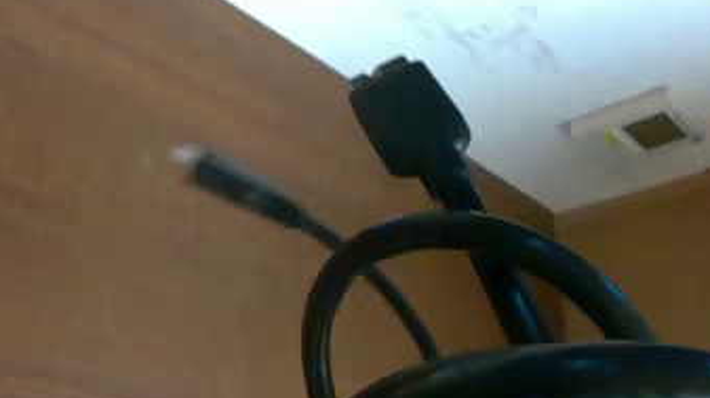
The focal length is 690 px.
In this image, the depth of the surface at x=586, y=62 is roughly 74.6cm.
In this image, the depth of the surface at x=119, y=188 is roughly 51.6cm.
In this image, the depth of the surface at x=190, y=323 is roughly 53.0cm.
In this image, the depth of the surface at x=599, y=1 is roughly 66.2cm.
